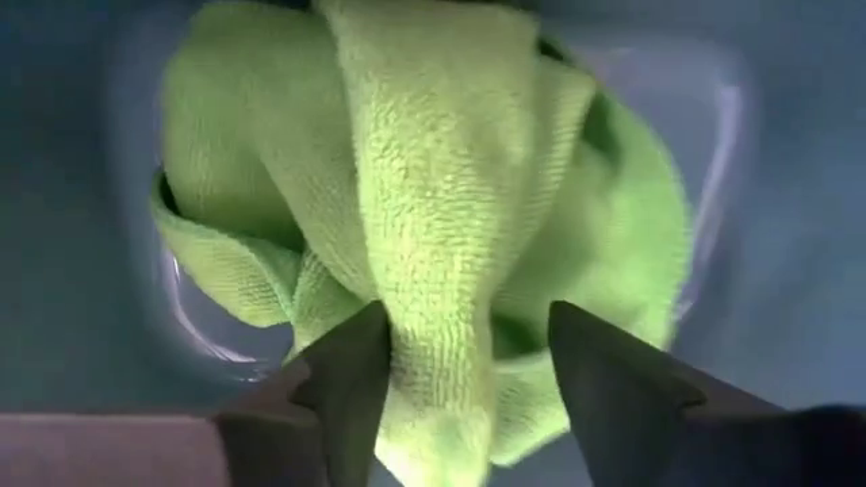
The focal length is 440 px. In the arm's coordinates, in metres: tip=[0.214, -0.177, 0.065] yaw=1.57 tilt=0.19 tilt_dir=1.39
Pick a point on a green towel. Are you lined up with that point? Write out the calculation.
Green towel: at (413, 168)
Going straight down, the gripper lands at: (476, 323)
Gap right in the picture ≈ -0.015 m
Gap up in the picture ≈ 0.040 m
Picture right, in the arm's axes = (cos(yaw), sin(yaw)) = (cos(1.57), sin(1.57)) = (0.001, 1.000)
Picture up, in the arm's axes = (-sin(yaw), cos(yaw)) = (-1.000, 0.001)
Move = gap right × picture right + gap up × picture up = -0.015 × (0.001, 1.000) + 0.040 × (-1.000, 0.001) = (-0.040, -0.015) m
Target = tip + move = (0.214, -0.177) + (-0.040, -0.015) = (0.174, -0.192) m
Distance to move = √((-0.040)² + (-0.015)²) = 0.043 m
Lined up (within 0.02 m)? 0.043 ≥ 0.02, so no
